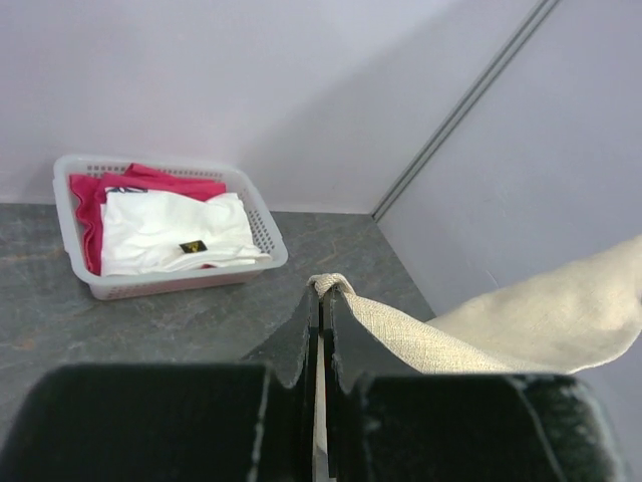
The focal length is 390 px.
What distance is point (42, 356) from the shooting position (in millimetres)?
523

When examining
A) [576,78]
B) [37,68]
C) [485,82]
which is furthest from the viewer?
[485,82]

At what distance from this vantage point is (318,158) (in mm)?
917

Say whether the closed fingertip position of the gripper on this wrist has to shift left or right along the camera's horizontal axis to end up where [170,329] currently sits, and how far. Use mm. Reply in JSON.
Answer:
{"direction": "left", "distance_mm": 252}

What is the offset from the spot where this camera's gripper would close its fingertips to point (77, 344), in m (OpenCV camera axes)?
(-0.352, 0.127, 0.405)

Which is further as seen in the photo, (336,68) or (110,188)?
(336,68)

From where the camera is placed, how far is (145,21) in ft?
1.786

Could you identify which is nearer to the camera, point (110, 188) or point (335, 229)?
point (110, 188)

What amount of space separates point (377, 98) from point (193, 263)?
20.55 inches

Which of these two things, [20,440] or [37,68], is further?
[37,68]

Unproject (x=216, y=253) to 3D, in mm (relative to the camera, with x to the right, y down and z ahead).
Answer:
(-184, 18, 656)

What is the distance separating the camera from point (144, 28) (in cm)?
55.1

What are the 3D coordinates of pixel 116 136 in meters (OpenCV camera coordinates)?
(-0.353, -0.179, 0.657)

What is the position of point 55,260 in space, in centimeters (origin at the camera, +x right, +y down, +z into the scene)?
(-42.9, 2.8, 61.7)

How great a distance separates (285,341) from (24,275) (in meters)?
0.659

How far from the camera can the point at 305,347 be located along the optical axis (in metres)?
0.087

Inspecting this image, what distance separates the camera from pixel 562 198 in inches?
32.23

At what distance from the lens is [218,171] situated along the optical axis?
2.641 feet

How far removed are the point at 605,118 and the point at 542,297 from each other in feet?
2.064

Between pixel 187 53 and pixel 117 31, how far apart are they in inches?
3.84

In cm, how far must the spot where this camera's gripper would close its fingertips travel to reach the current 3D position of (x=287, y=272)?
70.9

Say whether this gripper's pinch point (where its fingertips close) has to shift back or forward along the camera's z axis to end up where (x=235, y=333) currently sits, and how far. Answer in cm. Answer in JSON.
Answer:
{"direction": "forward", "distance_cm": 54.2}

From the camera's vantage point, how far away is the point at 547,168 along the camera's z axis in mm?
841

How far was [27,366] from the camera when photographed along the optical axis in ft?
1.669

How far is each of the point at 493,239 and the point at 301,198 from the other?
47.8cm

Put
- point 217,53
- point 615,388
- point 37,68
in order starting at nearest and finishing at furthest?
point 37,68, point 217,53, point 615,388

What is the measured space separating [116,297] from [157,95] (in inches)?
13.03
